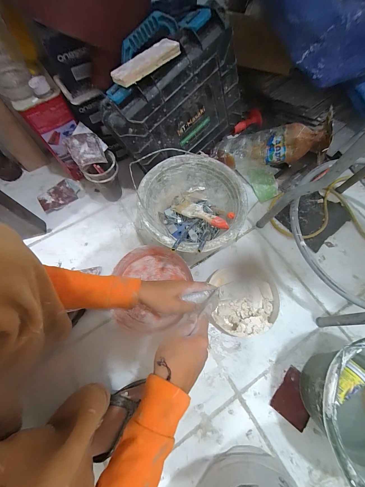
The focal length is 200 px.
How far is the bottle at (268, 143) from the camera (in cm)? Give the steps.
Edge pixels: (210, 156), (325, 132)
Actual span ≈ 32.2 cm
Span in pixels = sqrt((325 - 210)^2 + (156 - 132)^2) = 117 px
Depth = focal length * actual span / span in pixels = 200 * 32.2 / 117 = 55.0 cm
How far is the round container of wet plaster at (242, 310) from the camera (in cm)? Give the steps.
Edge pixels: (212, 312), (279, 312)
Actual span ≈ 16.8 cm
Span in pixels = 279 - 212 = 67 px
Depth = focal length * actual span / span in pixels = 200 * 16.8 / 67 = 50.1 cm
